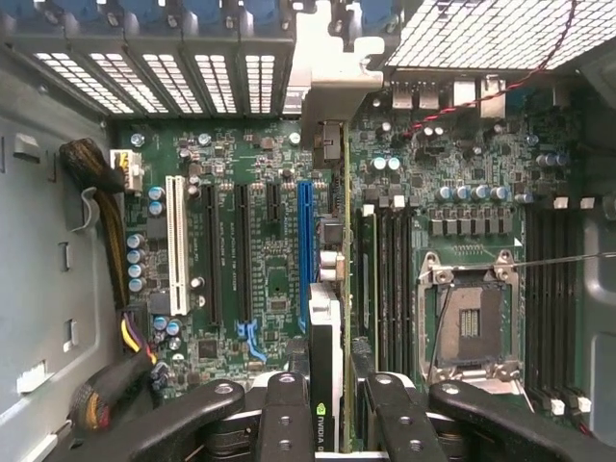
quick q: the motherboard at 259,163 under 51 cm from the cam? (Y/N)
Y
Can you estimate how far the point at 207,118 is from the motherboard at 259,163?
4.3 cm
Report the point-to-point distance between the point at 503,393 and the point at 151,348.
24.0 cm
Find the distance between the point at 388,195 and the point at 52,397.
21.4 cm
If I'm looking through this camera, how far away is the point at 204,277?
24.6 cm
